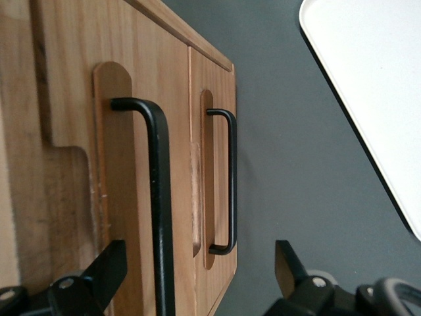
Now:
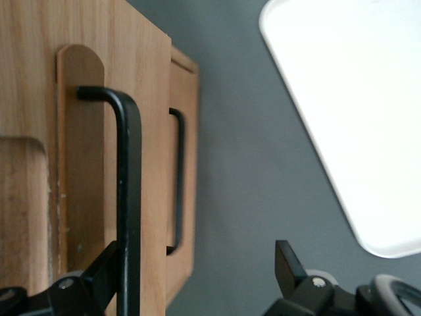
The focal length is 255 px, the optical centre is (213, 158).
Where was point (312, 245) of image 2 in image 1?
[363, 239]
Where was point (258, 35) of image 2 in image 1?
[298, 29]
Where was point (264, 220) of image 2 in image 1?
[311, 216]
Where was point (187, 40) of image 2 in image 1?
[223, 40]
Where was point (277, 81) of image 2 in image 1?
[320, 75]
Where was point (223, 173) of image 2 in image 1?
[266, 171]
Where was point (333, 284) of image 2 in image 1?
on the gripper
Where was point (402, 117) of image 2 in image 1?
out of view
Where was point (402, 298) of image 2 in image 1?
on the gripper
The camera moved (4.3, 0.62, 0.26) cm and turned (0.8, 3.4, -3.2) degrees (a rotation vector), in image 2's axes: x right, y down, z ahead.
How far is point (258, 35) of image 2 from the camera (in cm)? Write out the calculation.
Same point in image 1: (298, 29)
Lens distortion: small
With the camera's turn undone = (298, 29) rotated by (-0.8, -3.4, 3.2) degrees = (288, 40)
Shift in x = 288 - 258 = 30 px
Pixels from centre = 288 - 213 = 75 px
Depth = (focal length · move right - pixels from centre · move ahead) / shift = (255 · 4.3 - 75 · 0.26) / 30 = (1096.5 - 19.5) / 30 = 1077 / 30 = 35.9 cm
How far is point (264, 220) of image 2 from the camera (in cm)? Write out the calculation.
Same point in image 1: (311, 216)
Lens distortion: small
With the camera's turn undone = (311, 216) rotated by (-0.8, -3.4, 3.2) degrees = (291, 223)
Shift in x = 291 - 264 = 27 px
Pixels from centre = 291 - 213 = 78 px
Depth = (focal length · move right - pixels from centre · move ahead) / shift = (255 · 4.3 - 78 · 0.26) / 27 = (1096.5 - 20.28) / 27 = 1076.22 / 27 = 39.9 cm
